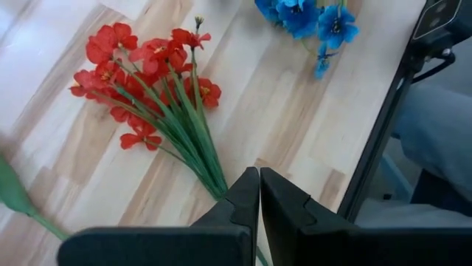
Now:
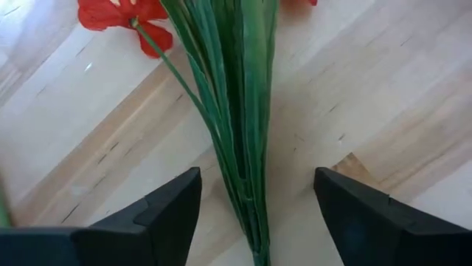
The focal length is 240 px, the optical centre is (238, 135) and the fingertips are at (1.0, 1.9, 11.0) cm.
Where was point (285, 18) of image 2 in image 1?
[208, 114]
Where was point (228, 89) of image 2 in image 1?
[197, 151]
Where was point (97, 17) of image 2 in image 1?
[128, 143]
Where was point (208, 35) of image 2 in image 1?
[182, 133]
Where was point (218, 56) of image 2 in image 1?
[189, 139]
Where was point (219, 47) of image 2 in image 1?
[186, 136]
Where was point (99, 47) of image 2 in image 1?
[122, 155]
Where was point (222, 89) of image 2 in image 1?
[194, 152]
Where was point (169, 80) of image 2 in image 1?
[165, 157]
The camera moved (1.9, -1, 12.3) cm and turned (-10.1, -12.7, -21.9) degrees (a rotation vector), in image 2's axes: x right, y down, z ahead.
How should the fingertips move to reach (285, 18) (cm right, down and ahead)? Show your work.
In image 1: (208, 114)
Lens distortion: small
Corrected for the turn = (208, 114) rotated by (10.1, 12.7, 21.9) degrees = (279, 71)
Parallax in y = 71 - 18 = 53 px
Pixels from centre = 71 - 135 = -64 px
Depth = (focal length × move down - pixels from centre × move ahead) / parallax = (240 × (-1) - (-64) × 12.3) / 53 = (-240 - (-787.2)) / 53 = 547.2 / 53 = 10.3 cm
Right of the camera = (x - centre x) × depth / focal length = (285 - 238) × 10.3 / 240 = 2.0 cm
Down from the camera = (y - centre y) × depth / focal length = (18 - 135) × 10.3 / 240 = -5.0 cm
From the fingertips = (right, down, depth) - fingertips = (2.0, -5.0, 10.3) - (1.0, 1.9, 11.0) = (1.0, -6.9, -0.7) cm
Would closing now pinch that exact spot? no
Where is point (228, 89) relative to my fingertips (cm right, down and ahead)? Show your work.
In image 1: (197, 151)
Lens distortion: small
Corrected for the turn = (197, 151) rotated by (10.1, 12.7, 21.9) degrees = (254, 103)
Parallax in x = 254 - 228 = 26 px
Pixels from centre = 254 - 238 = 16 px
Depth = (focal length × move right - pixels from centre × move ahead) / parallax = (240 × 1.9 - 16 × 12.3) / 26 = (456 - 196.8) / 26 = 259.2 / 26 = 10.0 cm
Right of the camera = (x - centre x) × depth / focal length = (228 - 238) × 10.0 / 240 = -0.4 cm
Down from the camera = (y - centre y) × depth / focal length = (89 - 135) × 10.0 / 240 = -1.9 cm
From the fingertips = (right, down, depth) - fingertips = (-0.4, -1.9, 10.0) - (1.0, 1.9, 11.0) = (-1.4, -3.8, -1.0) cm
Would closing now pinch that exact spot? no
